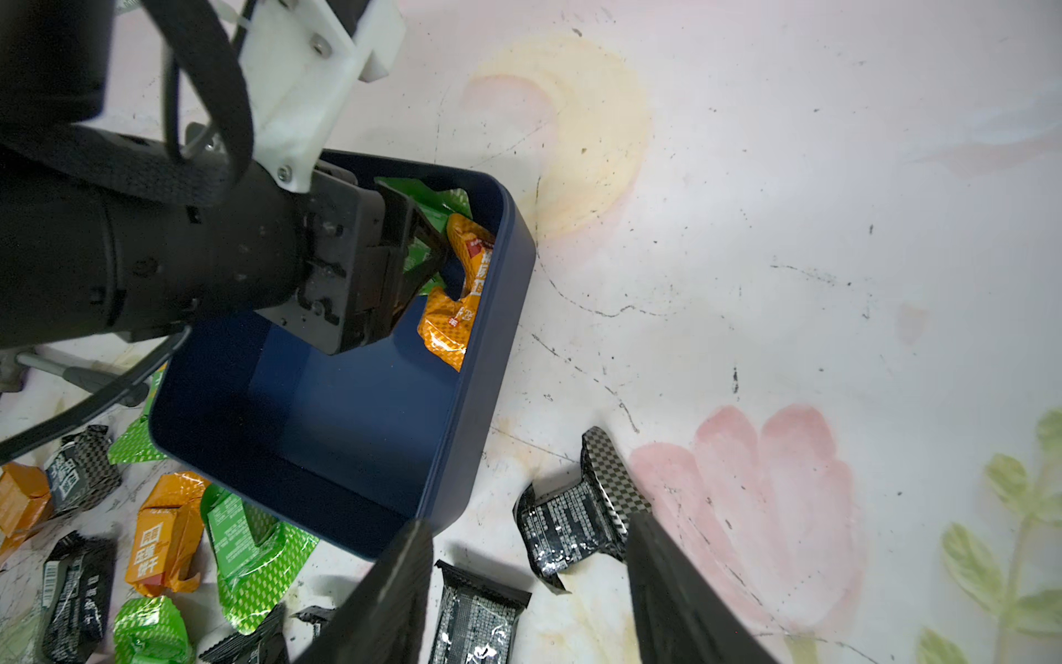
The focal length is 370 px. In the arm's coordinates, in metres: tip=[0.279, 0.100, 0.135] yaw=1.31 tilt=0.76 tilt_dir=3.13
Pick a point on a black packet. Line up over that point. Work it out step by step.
Black packet: at (574, 515)
Where the gripper would land: (572, 487)
Error right in the image: about 0.000 m
Error up in the image: about -0.013 m
Image right, in the arm's axes = (cos(yaw), sin(yaw)) = (cos(1.31), sin(1.31)) = (0.258, 0.966)
Image up, in the arm's axes = (-sin(yaw), cos(yaw)) = (-0.966, 0.258)
Move = error right * image right + error up * image up = 0.000 * (0.258, 0.966) + (-0.013) * (-0.966, 0.258) = (0.013, -0.003) m
Target = tip + move = (0.279, 0.100) + (0.013, -0.003) = (0.292, 0.097) m
Distance to move = sqrt(0.013^2 + (-0.003)^2) = 0.013 m
Lined up to begin with (within 0.02 m)? 0.013 < 0.02, so yes
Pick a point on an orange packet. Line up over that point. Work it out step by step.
Orange packet: at (454, 321)
Where the gripper would land: (572, 487)
Error right in the image: about -0.063 m
Error up in the image: about 0.082 m
Image right, in the arm's axes = (cos(yaw), sin(yaw)) = (cos(1.31), sin(1.31)) = (0.258, 0.966)
Image up, in the arm's axes = (-sin(yaw), cos(yaw)) = (-0.966, 0.258)
Move = error right * image right + error up * image up = -0.063 * (0.258, 0.966) + 0.082 * (-0.966, 0.258) = (-0.095, -0.040) m
Target = tip + move = (0.279, 0.100) + (-0.095, -0.040) = (0.184, 0.060) m
Distance to move = sqrt((-0.095)^2 + (-0.040)^2) = 0.103 m
Lined up to begin with (within 0.02 m)? 0.103 >= 0.02, so no
